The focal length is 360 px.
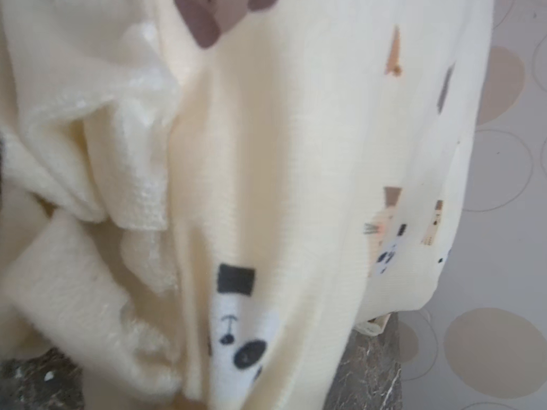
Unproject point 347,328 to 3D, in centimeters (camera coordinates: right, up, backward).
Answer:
(2.2, -3.8, -12.2)

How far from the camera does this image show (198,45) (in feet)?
0.27

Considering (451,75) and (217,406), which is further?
(451,75)

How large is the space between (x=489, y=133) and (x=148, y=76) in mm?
615

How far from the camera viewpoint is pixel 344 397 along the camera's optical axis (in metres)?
0.35

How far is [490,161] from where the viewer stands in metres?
0.59

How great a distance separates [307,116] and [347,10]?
0.03 meters

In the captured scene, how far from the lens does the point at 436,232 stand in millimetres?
221

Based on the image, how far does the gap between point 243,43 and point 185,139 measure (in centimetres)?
2.4

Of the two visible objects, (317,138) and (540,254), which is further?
(540,254)

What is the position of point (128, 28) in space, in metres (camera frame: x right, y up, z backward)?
(-0.030, 0.035, -0.072)

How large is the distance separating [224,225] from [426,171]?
13.5 centimetres

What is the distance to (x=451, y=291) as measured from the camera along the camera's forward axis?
58.3 cm

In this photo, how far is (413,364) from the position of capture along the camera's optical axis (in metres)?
0.59

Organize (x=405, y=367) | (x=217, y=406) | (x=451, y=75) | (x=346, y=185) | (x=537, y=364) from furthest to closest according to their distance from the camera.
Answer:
(x=405, y=367)
(x=537, y=364)
(x=451, y=75)
(x=346, y=185)
(x=217, y=406)

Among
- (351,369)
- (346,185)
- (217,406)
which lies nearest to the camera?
(217,406)

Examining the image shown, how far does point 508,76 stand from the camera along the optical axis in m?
0.60

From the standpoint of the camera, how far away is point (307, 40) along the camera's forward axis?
8.9 cm

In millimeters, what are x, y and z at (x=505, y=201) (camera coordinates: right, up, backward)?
(298, 0, -577)

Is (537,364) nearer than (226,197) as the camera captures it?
No

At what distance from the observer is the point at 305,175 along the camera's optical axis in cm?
8.8

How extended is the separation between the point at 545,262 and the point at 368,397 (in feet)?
0.98
